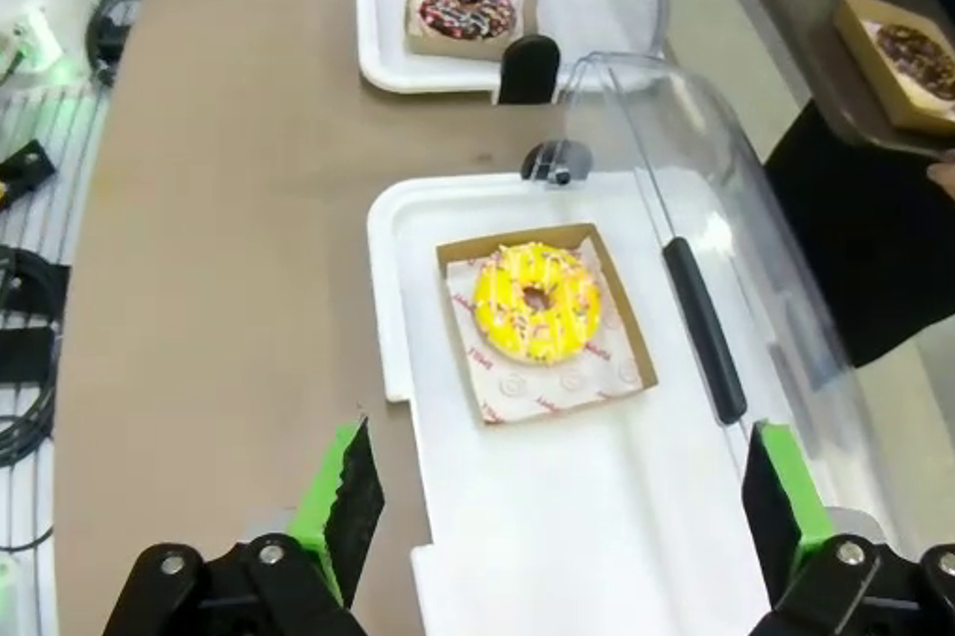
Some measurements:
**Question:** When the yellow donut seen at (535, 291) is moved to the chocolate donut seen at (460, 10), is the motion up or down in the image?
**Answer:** Up

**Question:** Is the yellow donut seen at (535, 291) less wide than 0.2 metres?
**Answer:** Yes

